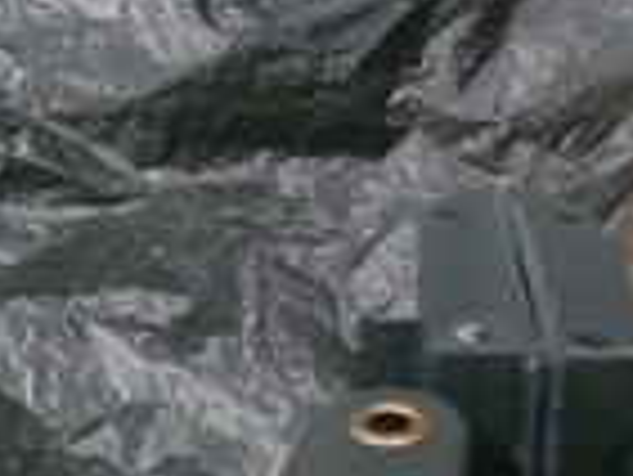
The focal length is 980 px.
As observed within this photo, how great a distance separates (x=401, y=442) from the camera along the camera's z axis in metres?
0.07

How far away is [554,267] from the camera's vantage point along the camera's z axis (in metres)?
0.09

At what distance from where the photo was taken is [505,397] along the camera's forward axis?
7.8cm

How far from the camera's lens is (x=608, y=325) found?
79 mm

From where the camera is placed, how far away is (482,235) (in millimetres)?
101

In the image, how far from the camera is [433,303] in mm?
85

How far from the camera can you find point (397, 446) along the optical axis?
0.07m

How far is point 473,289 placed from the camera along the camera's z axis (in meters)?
0.09

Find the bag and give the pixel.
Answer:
[190,101]
